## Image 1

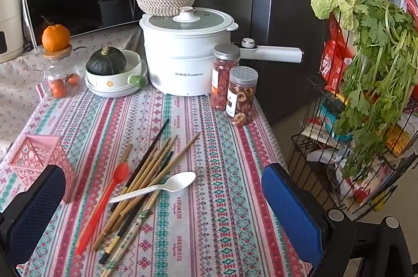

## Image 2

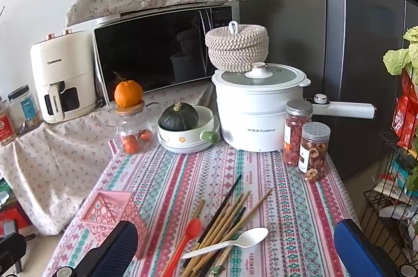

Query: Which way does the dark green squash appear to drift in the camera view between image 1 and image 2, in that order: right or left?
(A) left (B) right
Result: B
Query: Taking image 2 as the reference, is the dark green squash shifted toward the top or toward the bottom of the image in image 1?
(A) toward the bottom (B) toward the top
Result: B
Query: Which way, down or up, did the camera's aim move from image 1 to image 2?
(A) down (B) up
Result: B
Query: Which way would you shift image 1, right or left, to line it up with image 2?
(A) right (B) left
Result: A
